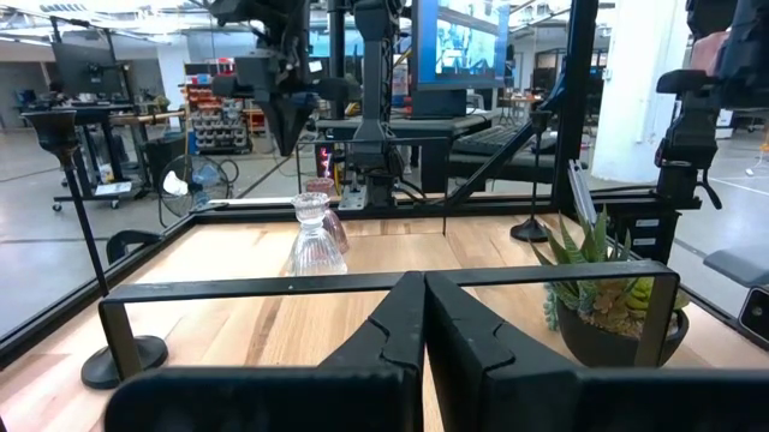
in my own camera frame should I move up or down so I'm pointing straight at the black thin-stemmed holder at (52,121)
Direction: up.
How far forward is the black thin-stemmed holder at (52,121), measured from the fingertips along where the gripper points, in centimetres? A rough figure will do.
Estimated 20 centimetres.
is the gripper right of the black thin-stemmed holder at (52,121)
True or false?
true
